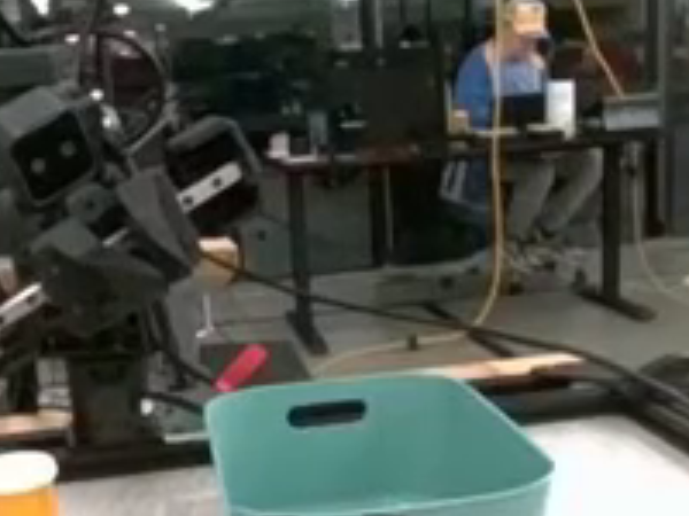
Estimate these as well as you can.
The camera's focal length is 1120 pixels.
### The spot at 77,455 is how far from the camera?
Around 74.4 cm.

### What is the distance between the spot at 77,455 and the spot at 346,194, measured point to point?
About 361.3 cm, straight-line.

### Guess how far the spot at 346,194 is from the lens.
The camera is 433.4 cm from the spot at 346,194.

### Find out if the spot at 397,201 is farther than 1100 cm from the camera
no

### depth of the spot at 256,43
Somewhere near 417.9 cm.

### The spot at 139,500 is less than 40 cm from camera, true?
no

